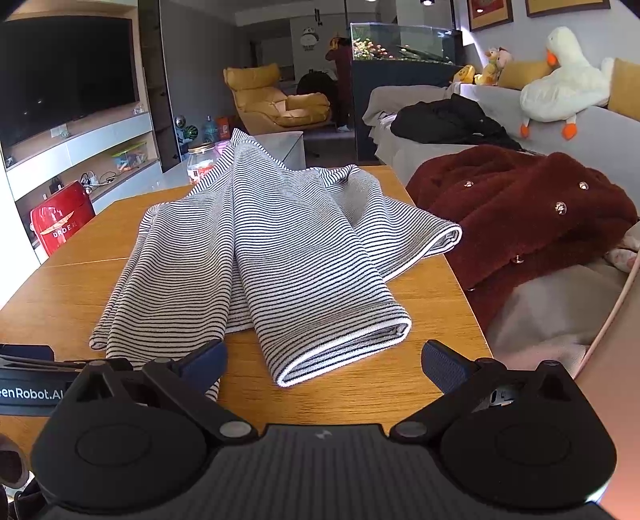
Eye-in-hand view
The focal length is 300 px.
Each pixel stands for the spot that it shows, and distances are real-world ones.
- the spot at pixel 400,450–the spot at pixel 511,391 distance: 4.5 cm
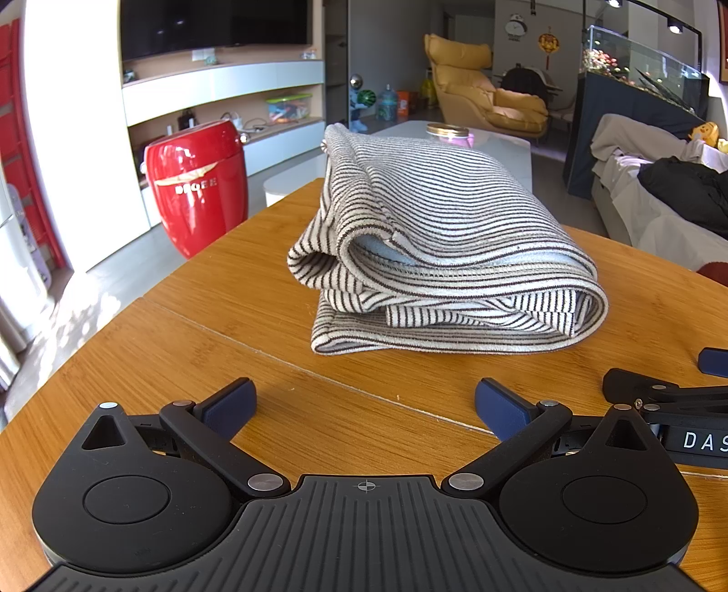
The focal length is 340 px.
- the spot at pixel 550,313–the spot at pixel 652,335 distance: 12.8 cm
